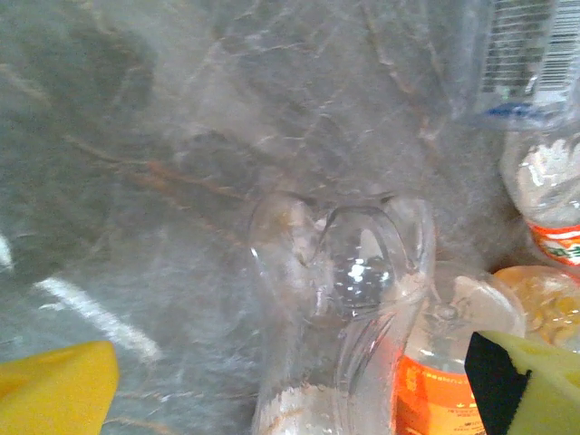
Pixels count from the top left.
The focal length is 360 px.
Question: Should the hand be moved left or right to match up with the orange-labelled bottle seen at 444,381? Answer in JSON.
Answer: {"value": "right"}

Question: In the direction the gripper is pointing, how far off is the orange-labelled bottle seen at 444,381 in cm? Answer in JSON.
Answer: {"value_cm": 3.8}

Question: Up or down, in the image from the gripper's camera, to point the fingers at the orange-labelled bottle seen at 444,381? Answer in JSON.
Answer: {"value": "down"}

